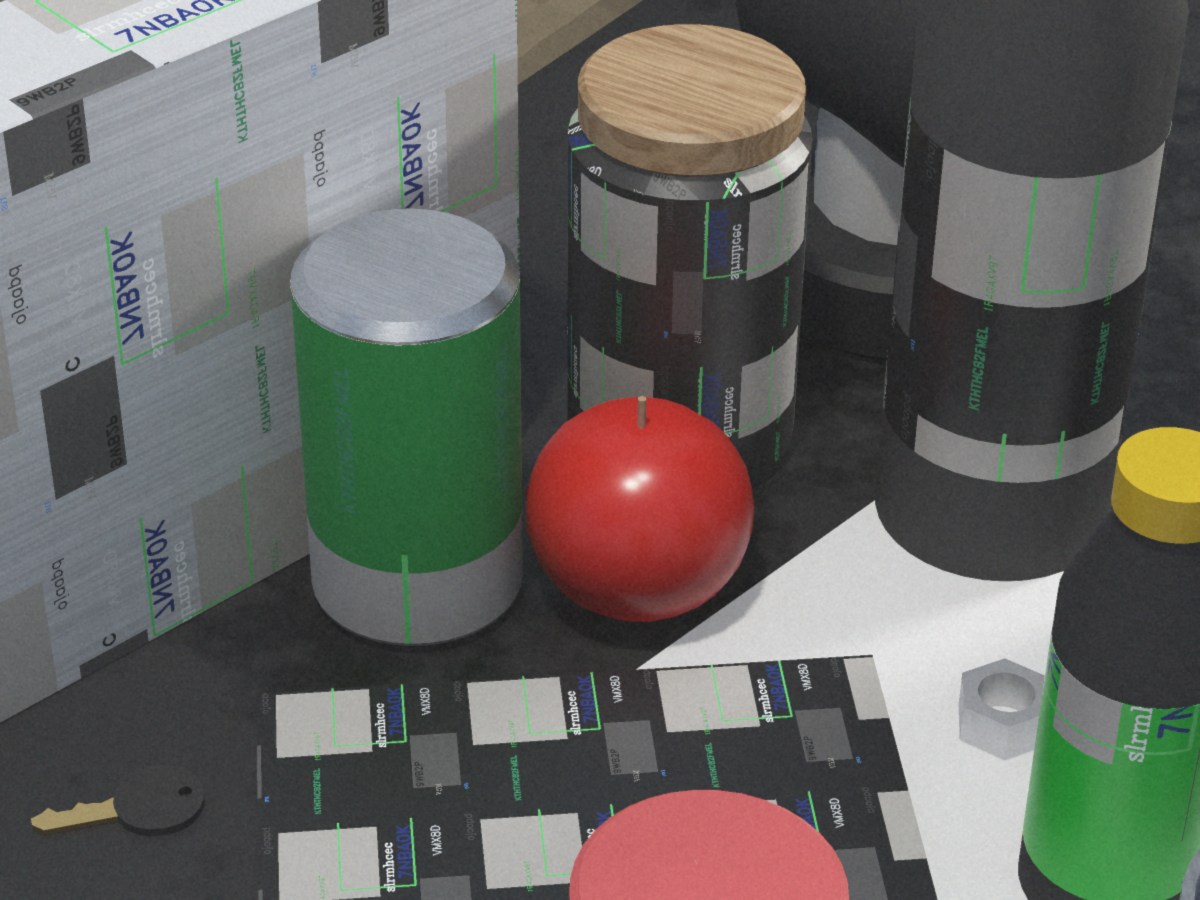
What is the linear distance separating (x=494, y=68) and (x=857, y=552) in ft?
0.632

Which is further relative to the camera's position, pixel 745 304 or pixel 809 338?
pixel 809 338

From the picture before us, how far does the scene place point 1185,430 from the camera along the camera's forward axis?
2.308 ft

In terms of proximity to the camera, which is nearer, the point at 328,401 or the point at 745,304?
the point at 328,401

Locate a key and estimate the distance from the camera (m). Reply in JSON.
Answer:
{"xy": [137, 804], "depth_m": 0.801}

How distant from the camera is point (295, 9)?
778 millimetres

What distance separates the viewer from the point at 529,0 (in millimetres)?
3012

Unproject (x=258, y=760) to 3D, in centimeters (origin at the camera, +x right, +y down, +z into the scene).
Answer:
(-9.7, 8.8, 79.8)

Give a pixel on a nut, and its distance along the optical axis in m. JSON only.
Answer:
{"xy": [995, 723], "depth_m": 0.814}

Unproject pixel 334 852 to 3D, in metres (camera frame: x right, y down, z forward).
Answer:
(-0.073, 0.111, 0.770)

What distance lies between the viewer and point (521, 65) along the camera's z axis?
2904 mm

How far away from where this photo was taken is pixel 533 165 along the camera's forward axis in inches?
42.35

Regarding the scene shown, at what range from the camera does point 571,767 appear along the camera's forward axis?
0.796m

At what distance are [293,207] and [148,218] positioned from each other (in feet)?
0.172

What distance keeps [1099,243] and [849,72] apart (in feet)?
0.484

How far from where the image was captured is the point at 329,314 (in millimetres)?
789

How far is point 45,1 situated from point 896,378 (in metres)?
0.281

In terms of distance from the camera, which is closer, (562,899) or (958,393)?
(562,899)

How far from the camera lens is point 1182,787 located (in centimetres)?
73.0
